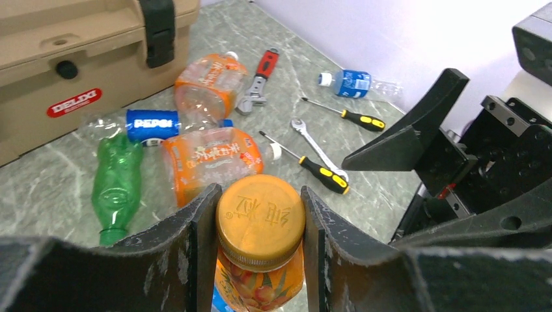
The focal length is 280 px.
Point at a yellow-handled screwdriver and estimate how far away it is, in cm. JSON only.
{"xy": [332, 181], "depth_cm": 50.4}
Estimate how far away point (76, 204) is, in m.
0.394
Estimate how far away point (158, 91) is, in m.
0.534
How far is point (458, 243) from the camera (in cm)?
17.1
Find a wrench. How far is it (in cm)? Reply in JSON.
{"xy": [297, 123], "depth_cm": 59.5}
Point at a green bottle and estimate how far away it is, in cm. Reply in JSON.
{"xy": [118, 180], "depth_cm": 37.5}
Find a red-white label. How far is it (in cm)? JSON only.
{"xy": [86, 97], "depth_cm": 41.8}
